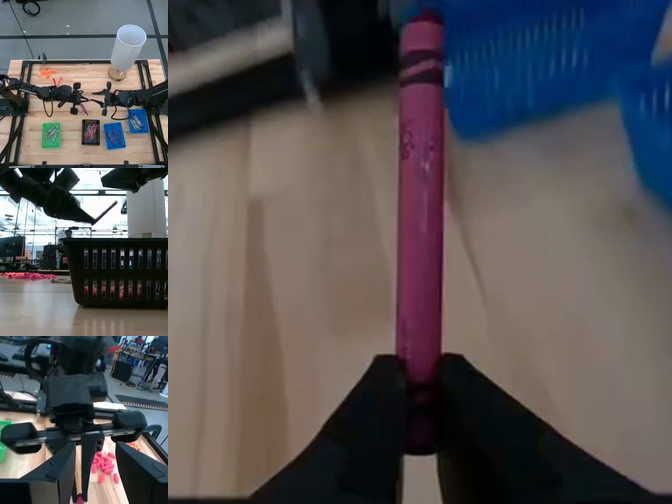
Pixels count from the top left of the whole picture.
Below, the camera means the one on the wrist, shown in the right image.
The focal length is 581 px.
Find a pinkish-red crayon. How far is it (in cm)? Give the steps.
Pixel: (419, 191)
Opposite edges: (417, 454), (423, 8)
Size in pixels = √((423 - 417)² + (454 - 8)²) = 446 px
True size ≈ 7.6 cm
Depth = focal length × true size / size in pixels = 581 × 7.6 / 446 = 9.9 cm
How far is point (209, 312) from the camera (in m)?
0.361
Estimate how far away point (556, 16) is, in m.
0.436
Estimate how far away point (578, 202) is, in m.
0.330
